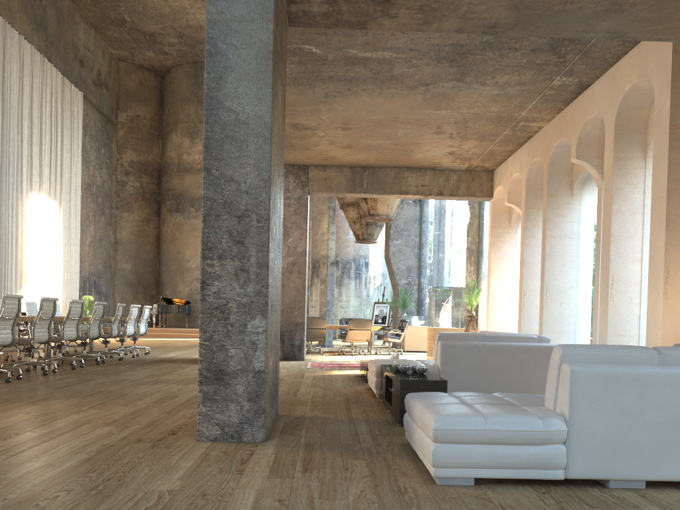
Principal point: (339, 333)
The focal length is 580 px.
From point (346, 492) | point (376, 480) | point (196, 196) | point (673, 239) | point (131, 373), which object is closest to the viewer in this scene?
point (346, 492)

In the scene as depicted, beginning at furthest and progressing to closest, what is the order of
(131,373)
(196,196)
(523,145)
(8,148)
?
(196,196), (8,148), (523,145), (131,373)

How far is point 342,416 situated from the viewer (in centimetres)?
499

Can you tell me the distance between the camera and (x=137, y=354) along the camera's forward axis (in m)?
11.5

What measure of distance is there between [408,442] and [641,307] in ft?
14.0

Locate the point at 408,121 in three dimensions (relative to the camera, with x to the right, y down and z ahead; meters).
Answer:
(1.04, -3.21, 8.83)

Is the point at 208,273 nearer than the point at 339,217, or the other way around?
the point at 208,273

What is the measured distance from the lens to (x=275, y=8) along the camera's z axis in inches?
151

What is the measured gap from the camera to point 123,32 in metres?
22.2

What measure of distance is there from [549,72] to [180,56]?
21075mm

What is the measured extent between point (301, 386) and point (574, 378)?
14.7ft

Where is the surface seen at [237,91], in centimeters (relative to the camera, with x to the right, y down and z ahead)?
(-67, -157, 379)

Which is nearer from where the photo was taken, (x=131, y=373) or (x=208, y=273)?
(x=208, y=273)

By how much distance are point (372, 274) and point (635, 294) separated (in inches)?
743

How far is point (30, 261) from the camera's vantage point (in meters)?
17.4

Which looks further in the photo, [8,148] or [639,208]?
[8,148]

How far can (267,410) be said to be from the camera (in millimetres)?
3998

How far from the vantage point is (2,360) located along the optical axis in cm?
972

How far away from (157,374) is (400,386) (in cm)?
464

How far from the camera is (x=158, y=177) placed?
86.1 ft

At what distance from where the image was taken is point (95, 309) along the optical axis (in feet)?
30.6

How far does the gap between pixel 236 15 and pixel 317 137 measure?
19.8ft

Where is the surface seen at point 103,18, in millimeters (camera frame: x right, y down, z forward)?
(-8605, -11449, 21212)
